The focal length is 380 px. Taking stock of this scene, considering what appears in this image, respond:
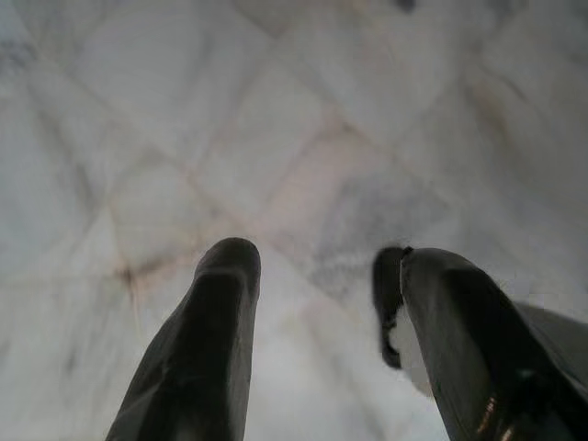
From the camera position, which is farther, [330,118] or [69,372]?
[69,372]

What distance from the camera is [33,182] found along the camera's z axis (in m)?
0.81

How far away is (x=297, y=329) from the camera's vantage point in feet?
2.21

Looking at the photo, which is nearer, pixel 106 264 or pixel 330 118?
pixel 330 118

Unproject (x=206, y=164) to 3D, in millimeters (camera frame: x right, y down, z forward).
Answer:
(-171, -102, 705)

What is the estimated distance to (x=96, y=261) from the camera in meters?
0.75

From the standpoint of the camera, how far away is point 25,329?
0.79 meters

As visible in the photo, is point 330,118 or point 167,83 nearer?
point 330,118

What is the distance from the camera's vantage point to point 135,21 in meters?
0.84

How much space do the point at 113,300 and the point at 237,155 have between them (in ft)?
1.25

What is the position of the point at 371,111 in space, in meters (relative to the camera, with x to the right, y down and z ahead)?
(0.130, -0.188, 0.655)

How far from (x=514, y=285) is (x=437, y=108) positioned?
321mm

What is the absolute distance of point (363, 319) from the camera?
0.65m

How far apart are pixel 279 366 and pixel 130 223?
0.40 metres

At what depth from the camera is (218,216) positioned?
69.9 centimetres

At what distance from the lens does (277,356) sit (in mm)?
680

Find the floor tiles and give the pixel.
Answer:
(276, 119)

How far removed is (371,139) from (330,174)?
0.09 meters
